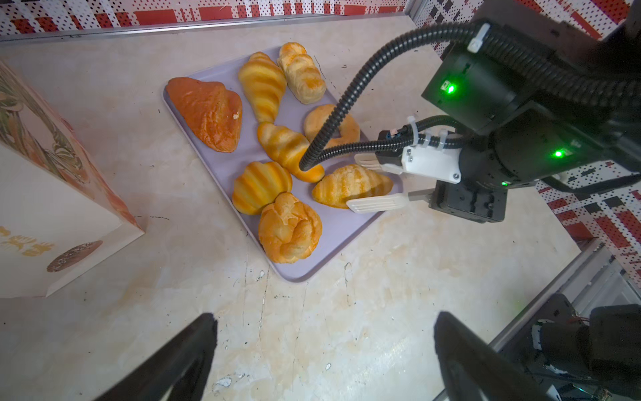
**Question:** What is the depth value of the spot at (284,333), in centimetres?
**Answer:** Looks like 29.5 cm.

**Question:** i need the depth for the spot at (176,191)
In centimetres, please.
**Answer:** That's 32.7 cm.

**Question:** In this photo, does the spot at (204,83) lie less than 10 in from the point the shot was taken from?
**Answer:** No.

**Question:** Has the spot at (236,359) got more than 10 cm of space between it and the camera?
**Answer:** Yes.

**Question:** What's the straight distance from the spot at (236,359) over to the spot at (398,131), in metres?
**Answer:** It's about 0.312 m.

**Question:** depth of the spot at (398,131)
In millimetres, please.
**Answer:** Around 234 mm.

